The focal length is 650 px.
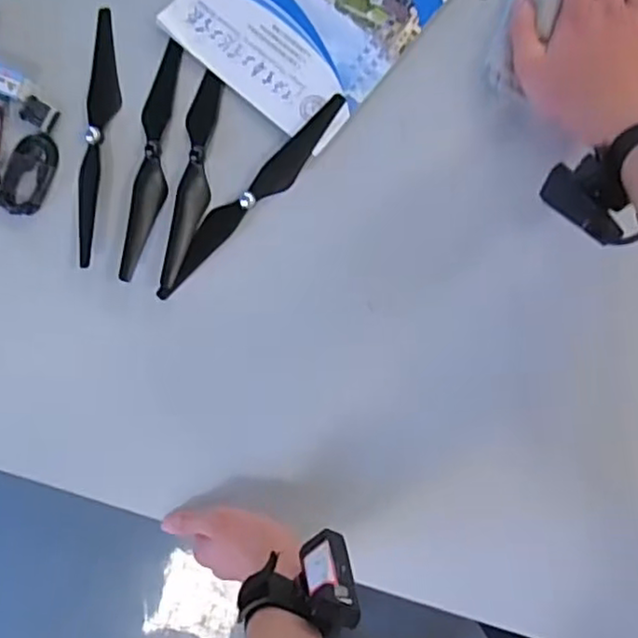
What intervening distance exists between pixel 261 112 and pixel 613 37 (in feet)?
0.934

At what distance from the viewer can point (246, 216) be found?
57.1cm

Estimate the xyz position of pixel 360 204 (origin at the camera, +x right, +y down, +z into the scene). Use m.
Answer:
(0.036, -0.101, 0.571)

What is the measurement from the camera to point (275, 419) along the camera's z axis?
0.599m

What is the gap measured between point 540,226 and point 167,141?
329 millimetres

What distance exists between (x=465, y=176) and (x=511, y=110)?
6.4 centimetres

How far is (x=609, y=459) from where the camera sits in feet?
1.809

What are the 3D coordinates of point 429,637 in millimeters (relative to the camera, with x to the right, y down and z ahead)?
(219, 633, 1312)

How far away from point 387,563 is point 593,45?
461mm

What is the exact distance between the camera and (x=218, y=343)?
59.0 centimetres

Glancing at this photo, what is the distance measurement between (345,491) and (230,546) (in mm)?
115

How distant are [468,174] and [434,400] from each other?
199 millimetres

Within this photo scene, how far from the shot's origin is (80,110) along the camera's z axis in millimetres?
569

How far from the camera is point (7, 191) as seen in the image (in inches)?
22.68

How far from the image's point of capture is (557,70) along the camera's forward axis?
51.9cm

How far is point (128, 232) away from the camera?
56.8 centimetres

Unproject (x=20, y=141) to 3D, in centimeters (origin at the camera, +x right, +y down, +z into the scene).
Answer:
(-27.1, -16.1, 57.4)

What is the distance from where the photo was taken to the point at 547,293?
552 mm
